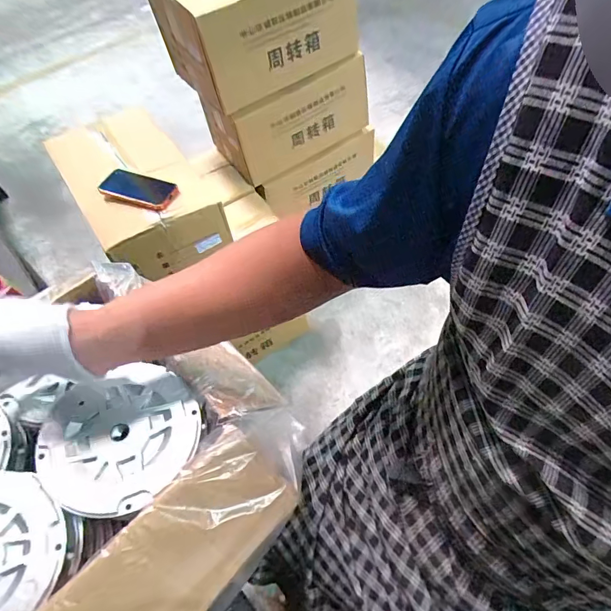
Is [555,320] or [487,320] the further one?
[487,320]

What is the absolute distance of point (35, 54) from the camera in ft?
7.405

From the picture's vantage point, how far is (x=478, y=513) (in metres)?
0.322

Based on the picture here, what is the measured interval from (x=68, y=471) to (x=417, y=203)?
0.369 metres

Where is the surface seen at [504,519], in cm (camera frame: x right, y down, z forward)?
(15.3, 16.4, 28.9)

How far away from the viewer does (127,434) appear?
392 millimetres

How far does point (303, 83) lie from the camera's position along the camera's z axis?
3.556 feet

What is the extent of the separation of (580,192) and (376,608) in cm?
50.4

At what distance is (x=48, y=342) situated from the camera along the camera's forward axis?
33.7cm

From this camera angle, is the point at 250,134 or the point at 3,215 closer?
the point at 250,134

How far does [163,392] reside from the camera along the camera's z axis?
0.413 m

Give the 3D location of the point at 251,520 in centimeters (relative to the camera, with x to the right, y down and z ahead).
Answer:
(-5.1, 21.1, 39.7)

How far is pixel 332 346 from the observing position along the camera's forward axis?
1363mm

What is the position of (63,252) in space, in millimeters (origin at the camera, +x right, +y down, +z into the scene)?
(-960, -206, 1769)

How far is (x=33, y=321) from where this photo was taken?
0.337 m

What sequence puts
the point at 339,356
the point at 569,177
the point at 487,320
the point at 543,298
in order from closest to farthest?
the point at 569,177, the point at 543,298, the point at 487,320, the point at 339,356

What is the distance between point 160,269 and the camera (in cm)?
91.7

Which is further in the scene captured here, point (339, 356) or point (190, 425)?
point (339, 356)

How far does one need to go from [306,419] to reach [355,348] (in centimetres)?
29.1

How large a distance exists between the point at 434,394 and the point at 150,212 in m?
0.712

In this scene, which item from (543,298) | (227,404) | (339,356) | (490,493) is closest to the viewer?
(543,298)

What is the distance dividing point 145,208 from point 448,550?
81.5 centimetres

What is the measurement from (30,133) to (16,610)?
2.348 m
